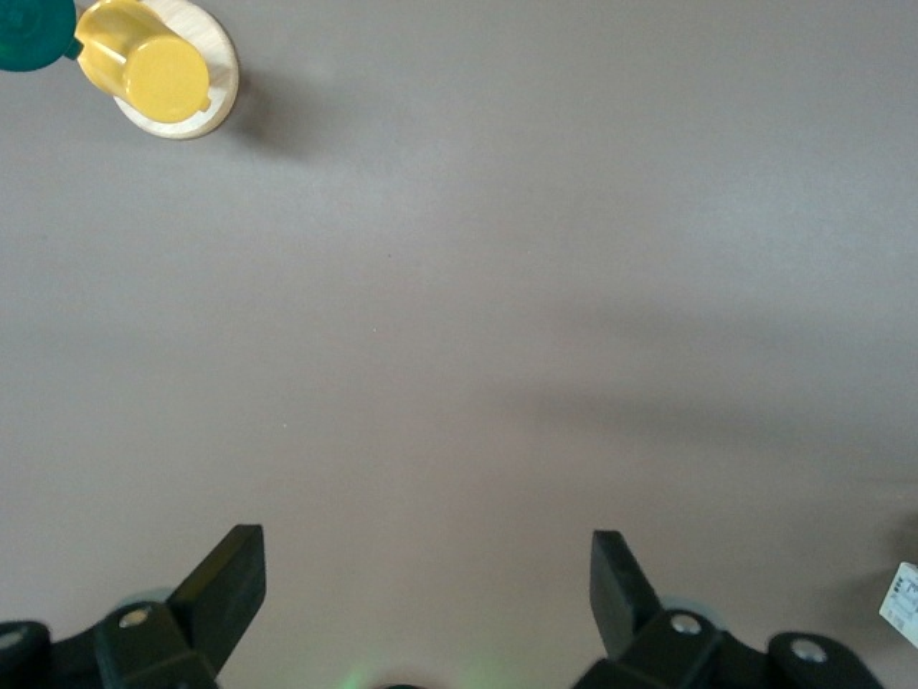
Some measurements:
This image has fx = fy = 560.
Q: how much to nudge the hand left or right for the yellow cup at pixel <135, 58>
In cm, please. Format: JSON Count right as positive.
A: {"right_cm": -22.9}
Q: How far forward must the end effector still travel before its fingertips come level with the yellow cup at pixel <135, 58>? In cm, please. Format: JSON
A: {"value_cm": 26.0}
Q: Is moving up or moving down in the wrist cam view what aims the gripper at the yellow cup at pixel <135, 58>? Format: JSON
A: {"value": "up"}
